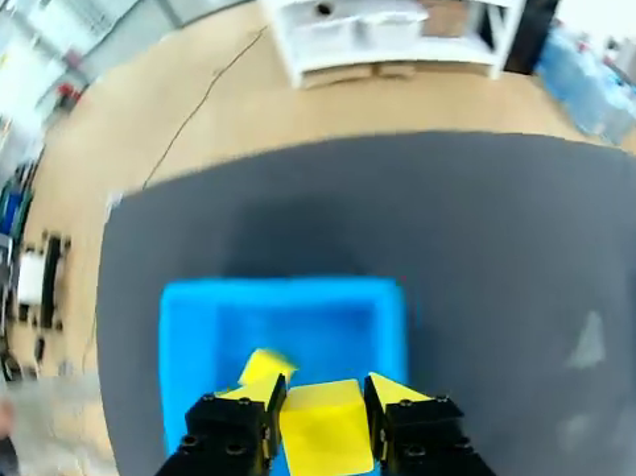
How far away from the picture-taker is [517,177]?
24.1cm

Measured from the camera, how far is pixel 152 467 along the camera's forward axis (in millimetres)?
200

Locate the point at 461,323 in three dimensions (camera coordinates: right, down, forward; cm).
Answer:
(12.3, 7.0, 20.7)

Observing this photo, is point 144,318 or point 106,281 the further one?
point 106,281

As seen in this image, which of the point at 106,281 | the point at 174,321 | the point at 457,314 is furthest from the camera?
the point at 106,281

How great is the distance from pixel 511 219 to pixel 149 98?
2.171 meters

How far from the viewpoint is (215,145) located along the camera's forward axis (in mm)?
1284

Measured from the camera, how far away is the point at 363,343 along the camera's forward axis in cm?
21.6

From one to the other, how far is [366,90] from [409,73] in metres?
0.260

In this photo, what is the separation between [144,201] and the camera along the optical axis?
311mm

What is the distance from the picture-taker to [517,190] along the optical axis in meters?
0.236

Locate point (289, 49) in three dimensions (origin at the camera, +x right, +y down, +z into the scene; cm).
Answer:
(-13.3, -87.8, 106.5)

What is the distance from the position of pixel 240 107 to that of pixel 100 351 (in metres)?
1.375

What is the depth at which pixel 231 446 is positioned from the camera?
60mm

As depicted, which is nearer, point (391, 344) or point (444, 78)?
point (391, 344)

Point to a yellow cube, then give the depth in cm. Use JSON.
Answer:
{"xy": [325, 429], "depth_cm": 8.7}

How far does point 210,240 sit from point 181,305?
0.090 meters

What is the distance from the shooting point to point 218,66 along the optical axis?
150.0 cm
